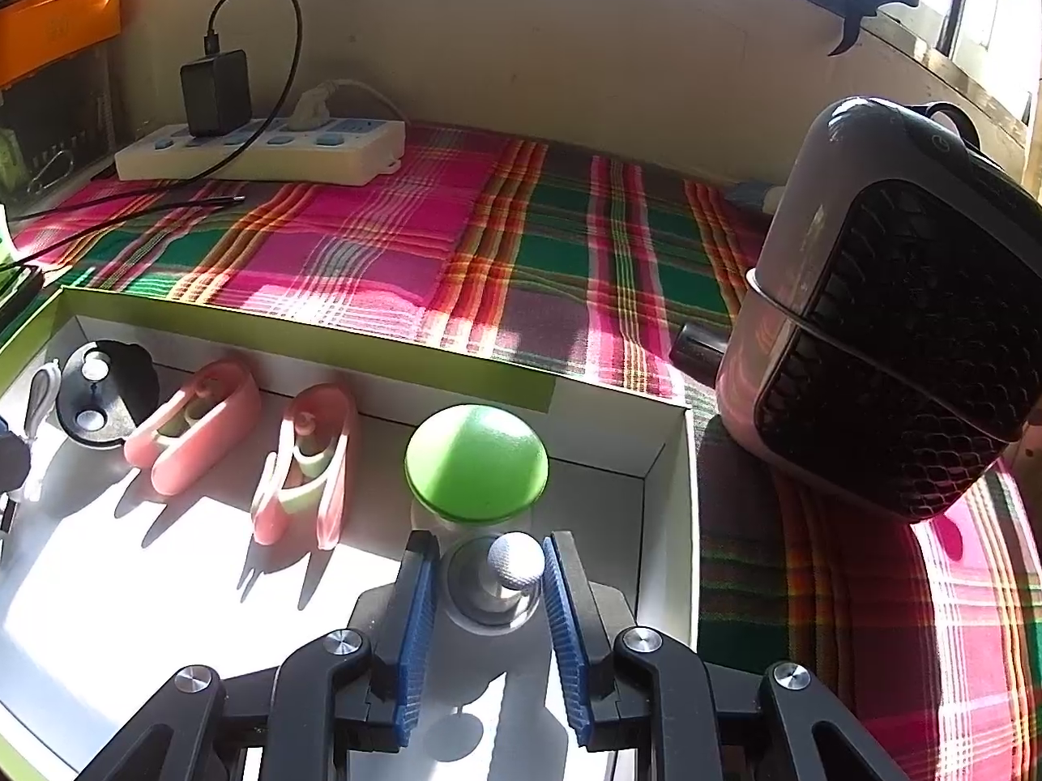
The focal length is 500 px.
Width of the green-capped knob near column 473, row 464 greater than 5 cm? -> No
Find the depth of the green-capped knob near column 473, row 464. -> The camera is 11.6 cm from the green-capped knob near column 473, row 464.
